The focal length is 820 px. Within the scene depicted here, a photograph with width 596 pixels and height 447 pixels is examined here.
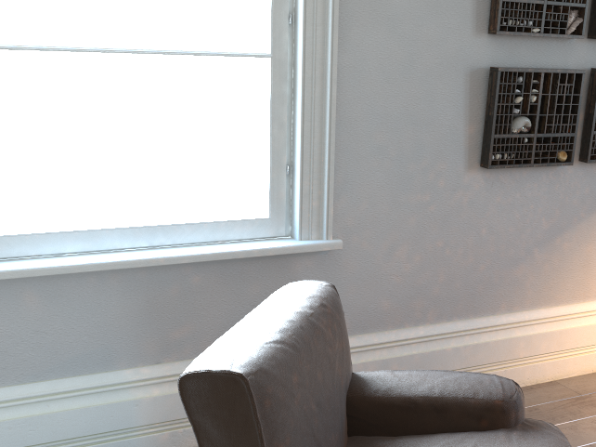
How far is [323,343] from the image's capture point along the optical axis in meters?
2.24

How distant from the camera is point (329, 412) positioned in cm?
220

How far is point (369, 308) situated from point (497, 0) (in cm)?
134

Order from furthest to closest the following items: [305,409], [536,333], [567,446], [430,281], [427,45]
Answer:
[536,333]
[430,281]
[427,45]
[567,446]
[305,409]

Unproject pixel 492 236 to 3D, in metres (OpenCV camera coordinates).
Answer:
(0.85, 0.06, 3.54)

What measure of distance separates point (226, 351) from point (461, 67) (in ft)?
6.11

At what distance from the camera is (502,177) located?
3502 mm

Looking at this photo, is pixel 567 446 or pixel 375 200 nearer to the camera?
pixel 567 446

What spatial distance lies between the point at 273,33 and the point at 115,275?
3.35ft

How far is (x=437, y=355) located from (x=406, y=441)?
1191 millimetres

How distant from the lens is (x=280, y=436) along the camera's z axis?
1.87 metres

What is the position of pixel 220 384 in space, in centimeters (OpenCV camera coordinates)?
(-17, 35, 182)

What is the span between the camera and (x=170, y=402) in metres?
3.02

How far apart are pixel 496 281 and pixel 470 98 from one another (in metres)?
0.83

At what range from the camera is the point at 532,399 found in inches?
142

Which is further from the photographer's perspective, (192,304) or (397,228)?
(397,228)

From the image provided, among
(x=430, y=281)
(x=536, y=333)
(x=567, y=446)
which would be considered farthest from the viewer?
(x=536, y=333)

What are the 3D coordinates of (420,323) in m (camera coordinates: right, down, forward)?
(0.52, 0.43, 3.47)

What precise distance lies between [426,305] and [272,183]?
0.89 meters

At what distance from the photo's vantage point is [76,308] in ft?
9.38

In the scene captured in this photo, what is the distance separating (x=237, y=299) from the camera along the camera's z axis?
3100 mm

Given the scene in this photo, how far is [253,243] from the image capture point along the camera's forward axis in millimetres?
3073

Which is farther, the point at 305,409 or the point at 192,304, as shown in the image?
the point at 192,304
